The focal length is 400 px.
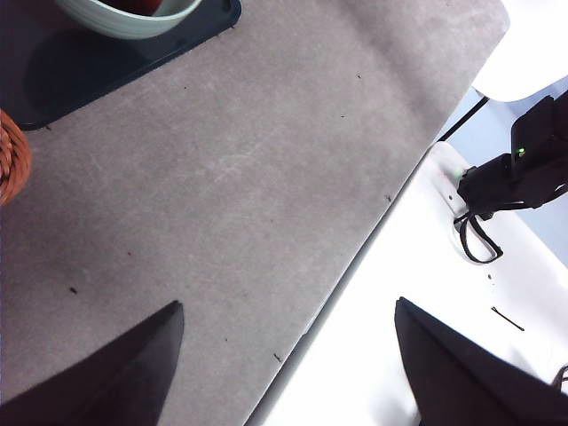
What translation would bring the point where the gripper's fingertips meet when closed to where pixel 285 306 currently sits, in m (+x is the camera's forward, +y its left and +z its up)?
(0.222, 0.006, -0.050)

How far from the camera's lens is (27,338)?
0.251m

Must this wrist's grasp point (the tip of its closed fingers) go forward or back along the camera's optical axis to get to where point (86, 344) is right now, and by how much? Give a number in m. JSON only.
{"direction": "forward", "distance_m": 0.142}

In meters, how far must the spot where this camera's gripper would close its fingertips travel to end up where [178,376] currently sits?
0.201

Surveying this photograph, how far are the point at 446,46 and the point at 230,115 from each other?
42.4 centimetres

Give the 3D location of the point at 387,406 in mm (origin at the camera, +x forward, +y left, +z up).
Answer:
(361, -86, -172)

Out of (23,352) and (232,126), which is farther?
(232,126)

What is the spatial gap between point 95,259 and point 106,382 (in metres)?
0.228

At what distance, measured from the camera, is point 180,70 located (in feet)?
1.219

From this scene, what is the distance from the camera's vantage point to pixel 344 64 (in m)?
0.494

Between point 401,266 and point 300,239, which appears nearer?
point 300,239

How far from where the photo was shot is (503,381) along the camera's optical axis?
0.076 meters

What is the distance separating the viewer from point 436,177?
50.6 centimetres

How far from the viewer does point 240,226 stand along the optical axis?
350mm

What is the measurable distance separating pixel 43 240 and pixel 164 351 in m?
0.215

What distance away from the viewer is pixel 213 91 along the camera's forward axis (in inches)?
15.04

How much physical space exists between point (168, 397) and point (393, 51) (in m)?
0.497

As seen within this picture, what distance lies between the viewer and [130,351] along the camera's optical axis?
0.297 feet

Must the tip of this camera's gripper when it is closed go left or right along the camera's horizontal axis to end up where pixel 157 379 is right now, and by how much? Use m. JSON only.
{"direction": "left", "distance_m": 0.035}

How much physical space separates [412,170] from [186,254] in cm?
29.9

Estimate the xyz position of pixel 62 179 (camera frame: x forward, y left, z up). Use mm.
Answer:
(291, 164, 24)

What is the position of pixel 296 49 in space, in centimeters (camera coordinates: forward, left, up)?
(45.9, -0.7, 18.7)

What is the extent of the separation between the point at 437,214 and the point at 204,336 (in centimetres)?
31.2

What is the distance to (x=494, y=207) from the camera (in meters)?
0.478

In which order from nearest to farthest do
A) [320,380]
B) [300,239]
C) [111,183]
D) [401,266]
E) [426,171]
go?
1. [111,183]
2. [320,380]
3. [300,239]
4. [401,266]
5. [426,171]

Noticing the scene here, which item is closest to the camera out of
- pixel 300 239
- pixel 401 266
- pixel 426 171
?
pixel 300 239

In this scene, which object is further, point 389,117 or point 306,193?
point 389,117
